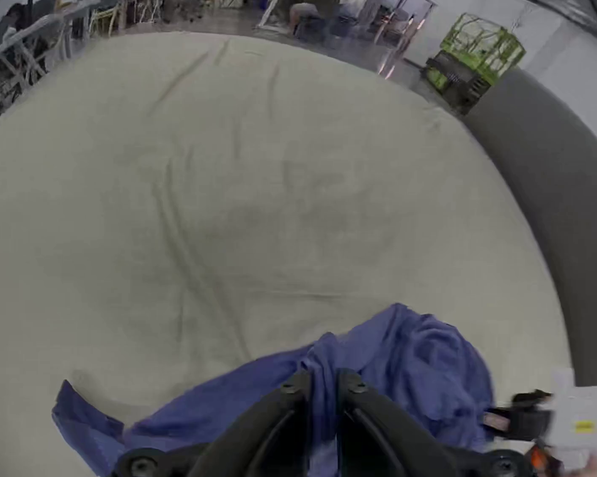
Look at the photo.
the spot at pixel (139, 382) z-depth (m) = 0.174
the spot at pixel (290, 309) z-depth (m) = 0.261
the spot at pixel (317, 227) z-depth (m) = 0.333
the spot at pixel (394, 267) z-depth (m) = 0.336
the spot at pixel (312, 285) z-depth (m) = 0.284
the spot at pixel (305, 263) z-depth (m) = 0.298
